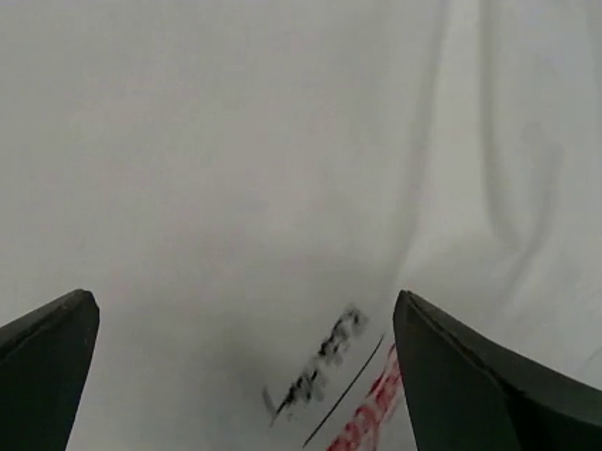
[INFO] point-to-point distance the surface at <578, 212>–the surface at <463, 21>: 9.3 cm
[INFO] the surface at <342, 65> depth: 23.8 cm
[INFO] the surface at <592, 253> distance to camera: 24.2 cm
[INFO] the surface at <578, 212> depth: 24.1 cm
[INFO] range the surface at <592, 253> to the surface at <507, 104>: 7.3 cm
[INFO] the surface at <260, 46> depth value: 23.8 cm
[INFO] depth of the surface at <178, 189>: 24.2 cm
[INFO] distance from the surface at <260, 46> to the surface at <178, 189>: 7.1 cm
